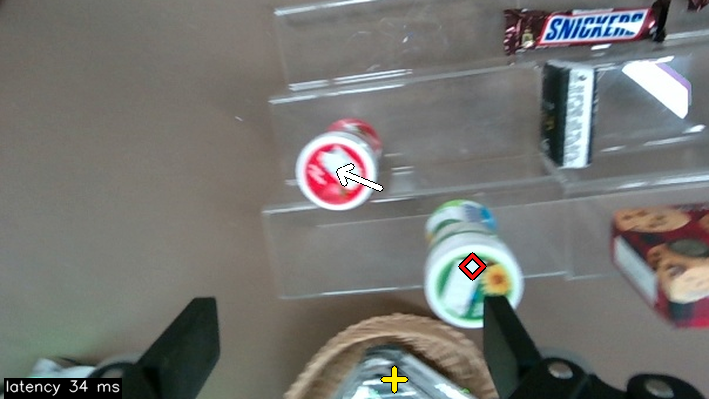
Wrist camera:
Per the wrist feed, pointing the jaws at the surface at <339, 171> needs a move up.
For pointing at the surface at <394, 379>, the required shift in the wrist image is down.
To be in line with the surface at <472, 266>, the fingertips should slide 6 centimeters right.
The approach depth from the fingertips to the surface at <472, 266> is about 10 centimeters.
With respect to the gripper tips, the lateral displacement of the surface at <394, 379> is 2 centimeters right.
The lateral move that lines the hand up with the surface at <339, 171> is 2 centimeters left.
